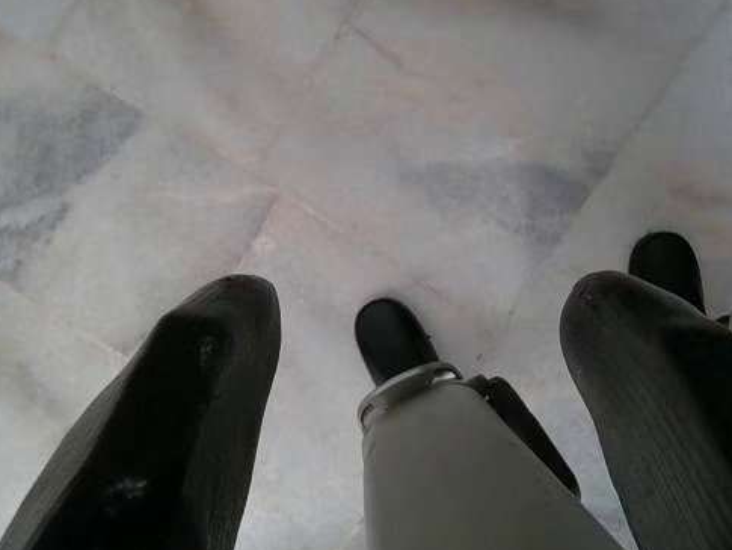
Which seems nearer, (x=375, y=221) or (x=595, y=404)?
(x=595, y=404)

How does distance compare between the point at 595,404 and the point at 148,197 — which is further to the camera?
the point at 148,197

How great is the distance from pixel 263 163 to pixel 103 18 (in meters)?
0.251

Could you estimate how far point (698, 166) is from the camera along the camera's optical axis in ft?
2.076

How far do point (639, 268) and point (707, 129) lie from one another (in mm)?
167

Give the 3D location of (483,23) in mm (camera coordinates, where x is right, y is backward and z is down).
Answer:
(127, -647, -270)

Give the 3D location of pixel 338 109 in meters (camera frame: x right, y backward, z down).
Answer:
(-0.029, -0.663, -0.179)

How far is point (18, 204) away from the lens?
0.699 metres

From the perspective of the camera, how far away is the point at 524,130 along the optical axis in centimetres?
64.6

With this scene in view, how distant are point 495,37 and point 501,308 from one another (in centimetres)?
29.1

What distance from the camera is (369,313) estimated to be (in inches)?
25.46

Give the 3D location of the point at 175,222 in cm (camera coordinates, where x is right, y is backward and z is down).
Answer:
(-21.0, -68.1, -5.7)

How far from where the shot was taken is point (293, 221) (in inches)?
26.36

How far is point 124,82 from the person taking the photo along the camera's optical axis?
686 millimetres

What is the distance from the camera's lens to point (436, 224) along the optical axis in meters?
0.656

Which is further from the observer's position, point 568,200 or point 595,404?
point 568,200

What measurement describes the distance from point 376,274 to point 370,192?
88 mm

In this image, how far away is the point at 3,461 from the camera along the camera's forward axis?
70.7 cm

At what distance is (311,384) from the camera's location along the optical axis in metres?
0.672

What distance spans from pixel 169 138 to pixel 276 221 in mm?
153

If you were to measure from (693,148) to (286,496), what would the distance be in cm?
57.4
